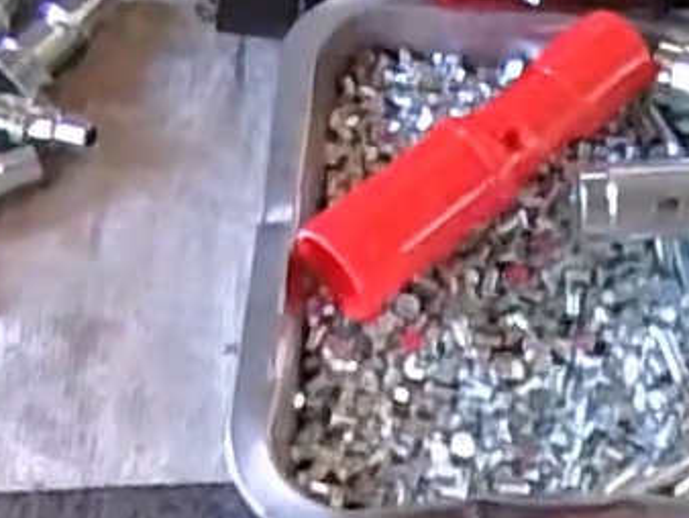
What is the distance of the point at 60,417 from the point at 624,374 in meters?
0.163

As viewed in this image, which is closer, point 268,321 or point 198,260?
point 268,321

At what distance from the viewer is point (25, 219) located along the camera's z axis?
0.406m

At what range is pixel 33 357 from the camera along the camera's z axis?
378 mm

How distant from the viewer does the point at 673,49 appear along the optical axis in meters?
0.376

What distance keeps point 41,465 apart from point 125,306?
0.052 m

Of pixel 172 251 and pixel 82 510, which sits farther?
pixel 172 251

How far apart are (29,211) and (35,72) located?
0.162ft

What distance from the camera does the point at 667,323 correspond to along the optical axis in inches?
14.07

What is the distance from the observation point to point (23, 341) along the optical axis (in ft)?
1.248

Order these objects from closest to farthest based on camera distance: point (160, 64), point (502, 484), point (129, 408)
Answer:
1. point (502, 484)
2. point (129, 408)
3. point (160, 64)

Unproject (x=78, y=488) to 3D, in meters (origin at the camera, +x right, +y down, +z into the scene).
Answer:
(-0.074, 0.064, 0.360)

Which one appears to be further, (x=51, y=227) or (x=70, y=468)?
(x=51, y=227)

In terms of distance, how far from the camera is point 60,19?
43.1cm

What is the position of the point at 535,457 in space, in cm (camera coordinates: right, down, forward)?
(5.2, 5.5, 33.9)

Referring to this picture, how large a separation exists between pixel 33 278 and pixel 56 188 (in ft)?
0.115

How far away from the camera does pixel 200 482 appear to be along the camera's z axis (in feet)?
1.172

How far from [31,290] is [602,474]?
18.1cm

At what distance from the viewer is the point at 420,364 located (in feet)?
1.159

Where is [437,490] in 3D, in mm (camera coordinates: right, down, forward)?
(25, 62, 334)

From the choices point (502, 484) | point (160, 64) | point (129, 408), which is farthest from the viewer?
point (160, 64)

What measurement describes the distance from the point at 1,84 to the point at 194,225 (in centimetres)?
8.2

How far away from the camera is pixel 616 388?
0.350 meters
